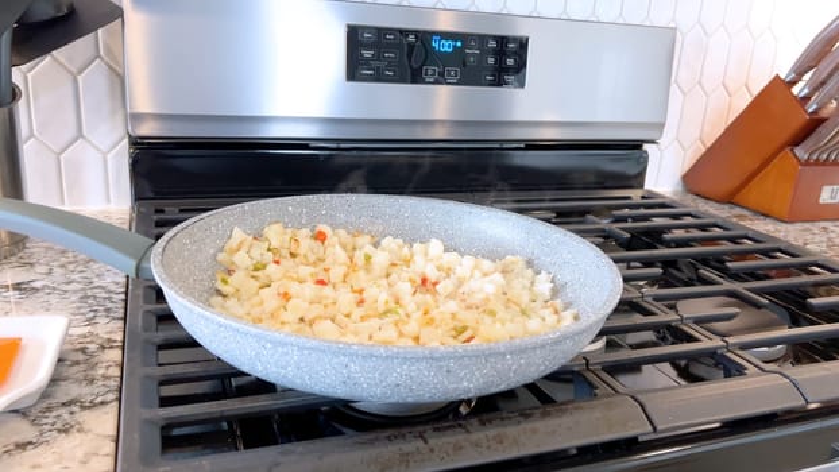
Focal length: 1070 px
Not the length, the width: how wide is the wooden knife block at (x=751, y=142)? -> 0.11 m
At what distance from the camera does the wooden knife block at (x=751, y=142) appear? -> 1.33 m
